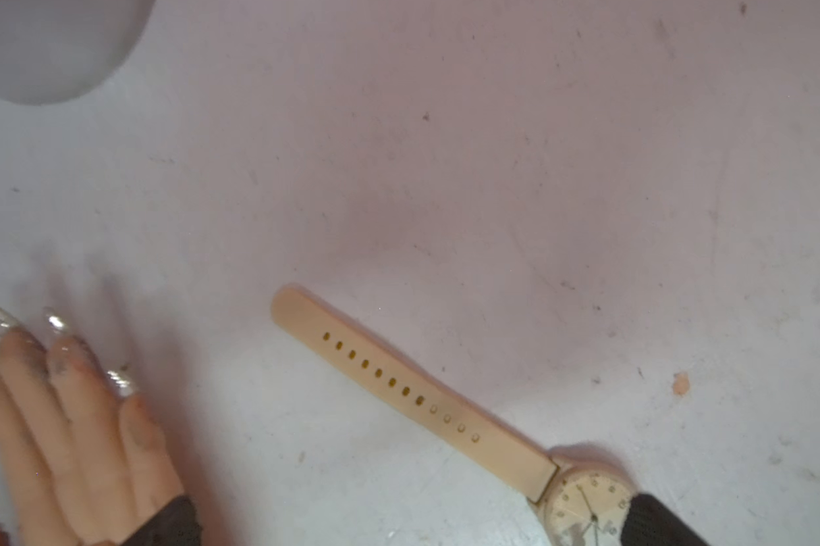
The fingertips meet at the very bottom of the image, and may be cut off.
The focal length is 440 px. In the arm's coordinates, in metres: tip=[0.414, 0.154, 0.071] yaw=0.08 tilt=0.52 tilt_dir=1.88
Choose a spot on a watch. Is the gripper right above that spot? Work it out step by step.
Watch: pixel (410, 393)
Where the gripper would land: (446, 432)
Gap right in the image ≈ -0.012 m
Gap up in the image ≈ 0.012 m
Image right, in the arm's axes = (cos(yaw), sin(yaw)) = (cos(0.08), sin(0.08)) = (0.997, 0.080)
Image up, in the arm's axes = (-sin(yaw), cos(yaw)) = (-0.080, 0.997)
Move = gap right * image right + gap up * image up = -0.012 * (0.997, 0.080) + 0.012 * (-0.080, 0.997) = (-0.013, 0.011) m
New position = tip + move = (0.414, 0.154) + (-0.013, 0.011) = (0.401, 0.165) m
Distance to move = sqrt((-0.013)^2 + 0.011^2) = 0.017 m
Lined up (within 0.02 m)? 0.017 < 0.02, so yes
